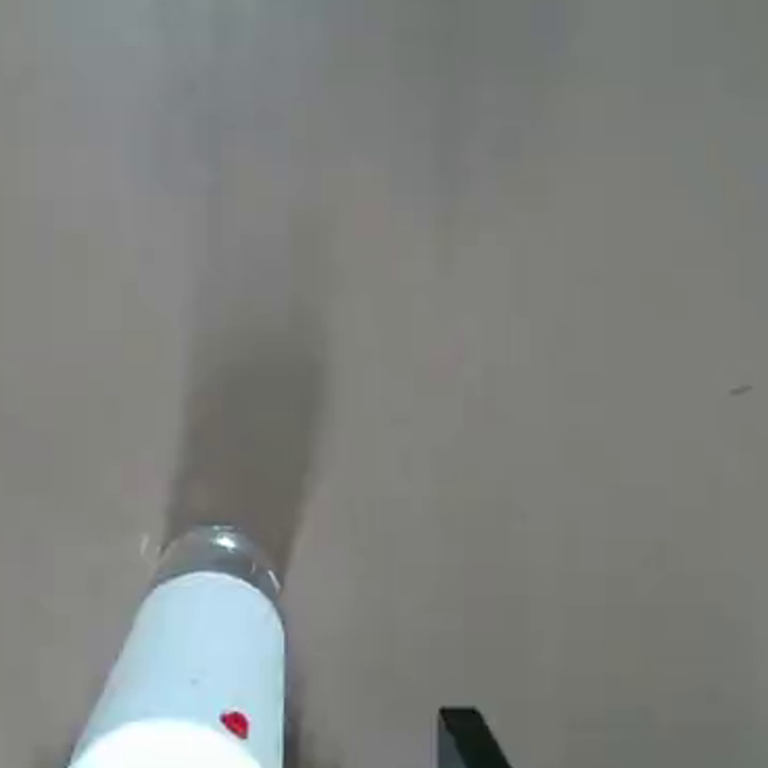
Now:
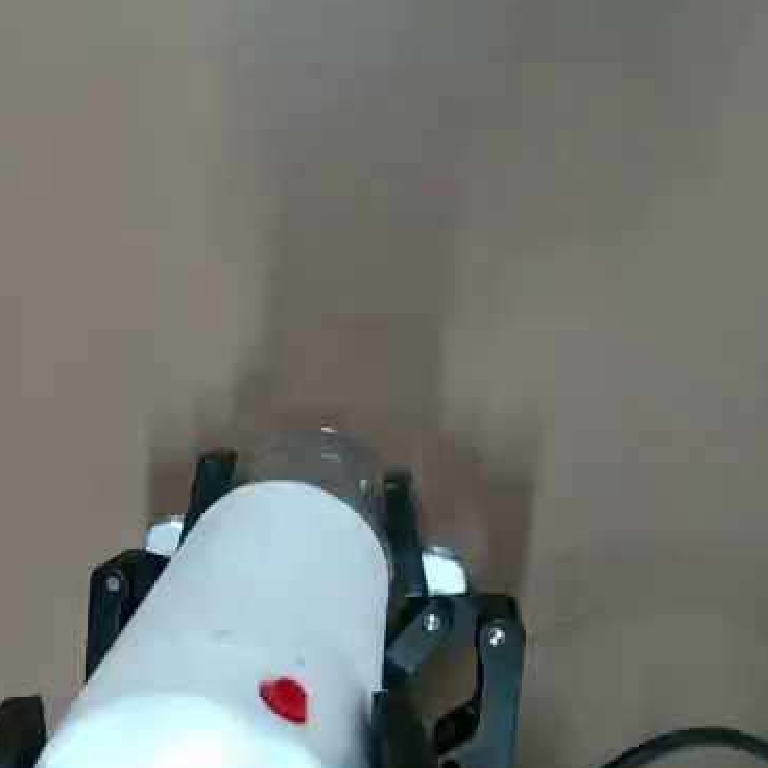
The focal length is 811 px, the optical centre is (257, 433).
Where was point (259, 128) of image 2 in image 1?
[147, 312]
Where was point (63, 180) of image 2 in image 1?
out of view
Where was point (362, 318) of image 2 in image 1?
[233, 452]
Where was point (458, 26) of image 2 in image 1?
[292, 240]
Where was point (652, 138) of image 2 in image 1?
[434, 319]
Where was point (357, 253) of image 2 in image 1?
[227, 403]
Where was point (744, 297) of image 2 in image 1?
[506, 428]
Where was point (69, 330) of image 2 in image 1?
out of view
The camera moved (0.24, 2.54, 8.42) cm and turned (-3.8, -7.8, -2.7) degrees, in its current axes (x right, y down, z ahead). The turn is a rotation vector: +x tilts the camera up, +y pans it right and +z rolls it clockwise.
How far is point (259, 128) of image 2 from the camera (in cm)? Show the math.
Same point in image 1: (147, 312)
Lens distortion: small
Without the rotation = (147, 312) rotated by (3.8, 7.8, 2.7) degrees = (265, 255)
Disparity in y = 255 - 128 = 127 px
Pixels from centre = 255 - 433 = -178 px
Depth = (focal length * move down - pixels from centre * move ahead) / disparity = (811 * 2.54 - (-178) * 8.42) / 127 = (2059.94 - (-1498.76)) / 127 = 3558.7 / 127 = 28.0 cm
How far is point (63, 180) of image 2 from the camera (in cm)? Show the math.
Same point in image 1: out of view, so can't triangulate
Depth: about 29.3 cm
